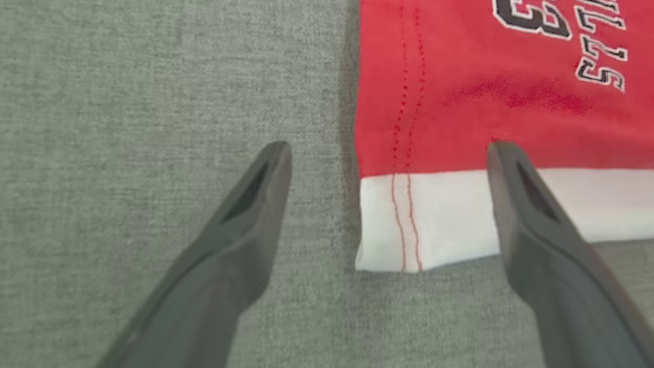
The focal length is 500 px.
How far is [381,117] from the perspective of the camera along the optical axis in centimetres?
13.1

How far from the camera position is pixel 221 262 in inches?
3.05

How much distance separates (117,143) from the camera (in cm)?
12.3

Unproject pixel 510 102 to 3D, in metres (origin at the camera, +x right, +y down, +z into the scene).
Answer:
(0.055, -0.024, 0.142)

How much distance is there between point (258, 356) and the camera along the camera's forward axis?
125 millimetres

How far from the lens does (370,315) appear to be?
12.9cm

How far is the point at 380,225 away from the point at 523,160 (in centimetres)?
4.5

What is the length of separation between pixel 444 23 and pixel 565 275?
87 mm

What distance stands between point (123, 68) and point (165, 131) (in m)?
0.02

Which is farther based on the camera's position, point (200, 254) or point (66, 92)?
point (66, 92)

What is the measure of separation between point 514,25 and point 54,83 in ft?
0.41

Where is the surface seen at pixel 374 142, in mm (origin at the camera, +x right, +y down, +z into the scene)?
(12, -11, 131)

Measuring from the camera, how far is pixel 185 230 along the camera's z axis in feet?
0.41

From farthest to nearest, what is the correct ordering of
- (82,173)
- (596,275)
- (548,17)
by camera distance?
1. (548,17)
2. (82,173)
3. (596,275)

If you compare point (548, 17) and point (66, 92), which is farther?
point (548, 17)

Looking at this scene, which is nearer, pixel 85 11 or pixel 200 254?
pixel 200 254

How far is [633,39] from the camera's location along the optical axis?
0.542ft

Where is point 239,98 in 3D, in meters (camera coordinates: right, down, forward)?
(-0.023, -0.022, 0.130)

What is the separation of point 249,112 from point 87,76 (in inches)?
1.55

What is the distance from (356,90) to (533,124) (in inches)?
2.20

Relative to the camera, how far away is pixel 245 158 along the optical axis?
12.8cm

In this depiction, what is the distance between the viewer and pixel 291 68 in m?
0.13

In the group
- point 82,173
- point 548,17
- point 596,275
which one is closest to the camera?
point 596,275
